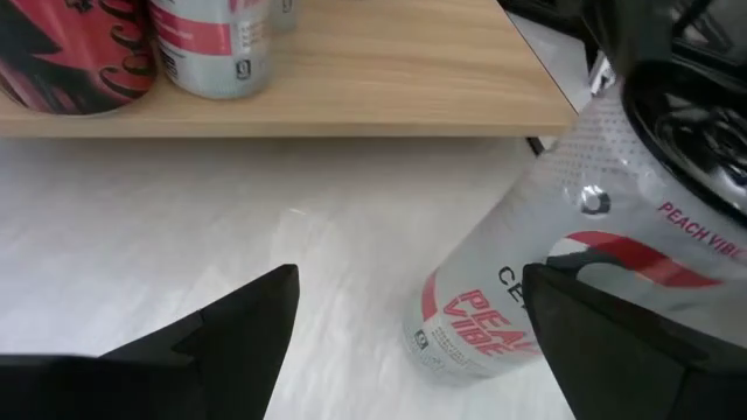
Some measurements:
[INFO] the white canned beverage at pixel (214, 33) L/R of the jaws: left
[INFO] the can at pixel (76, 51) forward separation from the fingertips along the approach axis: 0.065 meters
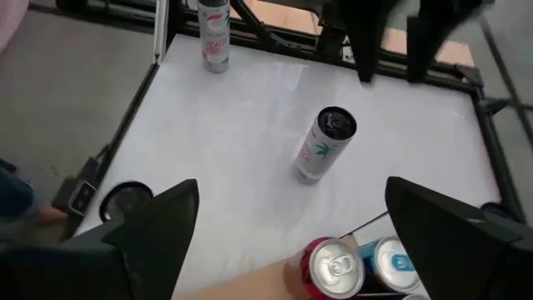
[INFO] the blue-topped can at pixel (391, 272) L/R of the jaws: right
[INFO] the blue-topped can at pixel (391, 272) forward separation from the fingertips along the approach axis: 0.105 meters
